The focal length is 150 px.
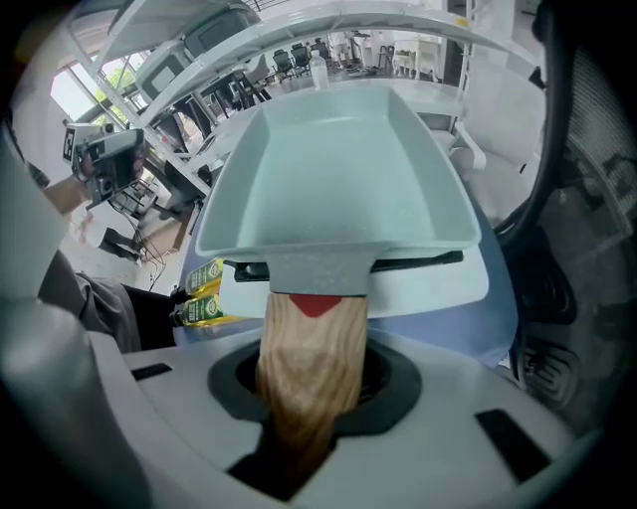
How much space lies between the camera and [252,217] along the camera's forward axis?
0.12 meters

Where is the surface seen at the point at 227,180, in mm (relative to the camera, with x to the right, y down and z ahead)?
(-81, -61, 112)

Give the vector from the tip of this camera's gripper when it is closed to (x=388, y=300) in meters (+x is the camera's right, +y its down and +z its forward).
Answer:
(0.064, -0.011, 0.007)

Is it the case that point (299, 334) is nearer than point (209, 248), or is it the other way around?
point (299, 334)

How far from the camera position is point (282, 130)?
0.15 m

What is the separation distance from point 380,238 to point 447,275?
68 millimetres

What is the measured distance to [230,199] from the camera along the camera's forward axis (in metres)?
0.12

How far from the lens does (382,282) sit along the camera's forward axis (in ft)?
0.38

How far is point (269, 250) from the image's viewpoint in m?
0.08

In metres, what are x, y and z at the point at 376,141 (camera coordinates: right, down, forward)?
(0.062, -0.118, 0.135)

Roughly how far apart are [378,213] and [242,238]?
118 mm

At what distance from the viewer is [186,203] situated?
3.099 feet

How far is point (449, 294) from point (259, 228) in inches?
6.73

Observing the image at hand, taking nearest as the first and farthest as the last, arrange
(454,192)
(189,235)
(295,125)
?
(454,192), (295,125), (189,235)

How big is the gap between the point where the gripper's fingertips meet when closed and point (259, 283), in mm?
65

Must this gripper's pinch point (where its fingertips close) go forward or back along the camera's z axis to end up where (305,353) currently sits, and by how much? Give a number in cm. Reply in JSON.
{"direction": "back", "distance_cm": 5.0}

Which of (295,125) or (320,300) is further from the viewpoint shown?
(295,125)

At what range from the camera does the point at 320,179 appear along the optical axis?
12.9 cm

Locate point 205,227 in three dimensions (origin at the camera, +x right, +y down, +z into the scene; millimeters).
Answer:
(-89, -18, 99)

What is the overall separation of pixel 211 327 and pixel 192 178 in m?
0.93

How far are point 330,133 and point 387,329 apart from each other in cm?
23.2

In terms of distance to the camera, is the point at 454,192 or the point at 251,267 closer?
the point at 454,192

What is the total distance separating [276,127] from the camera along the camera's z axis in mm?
148

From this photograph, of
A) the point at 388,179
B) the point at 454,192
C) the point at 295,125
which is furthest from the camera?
the point at 295,125

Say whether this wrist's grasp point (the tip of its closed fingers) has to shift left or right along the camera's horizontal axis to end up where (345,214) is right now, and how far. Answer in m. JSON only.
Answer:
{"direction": "right", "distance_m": 0.028}

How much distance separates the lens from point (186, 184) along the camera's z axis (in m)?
0.82

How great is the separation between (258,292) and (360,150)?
17.7cm
